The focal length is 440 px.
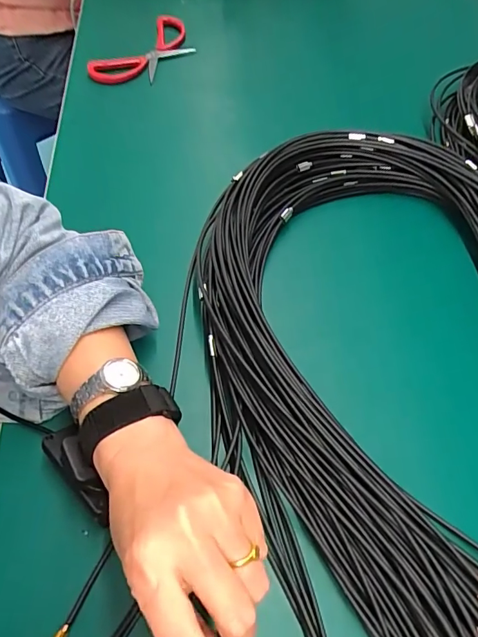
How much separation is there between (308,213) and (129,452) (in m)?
0.313

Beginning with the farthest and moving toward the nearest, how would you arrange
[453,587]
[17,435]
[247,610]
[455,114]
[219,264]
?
[455,114] > [219,264] > [17,435] > [453,587] > [247,610]

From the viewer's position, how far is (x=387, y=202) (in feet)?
1.542

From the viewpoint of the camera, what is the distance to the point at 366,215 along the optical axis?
454 mm

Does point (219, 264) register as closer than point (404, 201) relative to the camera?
Yes

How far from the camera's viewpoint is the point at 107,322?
12.12 inches

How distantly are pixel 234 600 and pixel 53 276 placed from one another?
0.228 metres

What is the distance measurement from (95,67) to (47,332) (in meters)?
0.430

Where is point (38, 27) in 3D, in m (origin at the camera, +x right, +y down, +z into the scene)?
(-0.363, -0.530, 0.807)

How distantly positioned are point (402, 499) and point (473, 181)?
0.317m

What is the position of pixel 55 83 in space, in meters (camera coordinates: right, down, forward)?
(-0.350, -0.450, 0.848)

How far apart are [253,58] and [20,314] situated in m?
0.777

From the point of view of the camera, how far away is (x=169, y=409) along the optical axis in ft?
0.942

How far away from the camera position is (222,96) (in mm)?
547

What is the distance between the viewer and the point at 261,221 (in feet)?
1.432

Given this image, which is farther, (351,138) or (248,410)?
(351,138)

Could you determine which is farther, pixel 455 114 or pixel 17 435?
pixel 455 114

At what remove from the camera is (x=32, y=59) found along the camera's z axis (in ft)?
2.761

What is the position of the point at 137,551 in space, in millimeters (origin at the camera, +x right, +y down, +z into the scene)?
(-44, 100, 191)

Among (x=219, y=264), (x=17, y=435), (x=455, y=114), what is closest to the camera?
(x=17, y=435)

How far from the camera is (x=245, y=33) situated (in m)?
0.781

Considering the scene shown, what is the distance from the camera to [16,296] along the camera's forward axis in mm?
300

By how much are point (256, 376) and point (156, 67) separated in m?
0.485
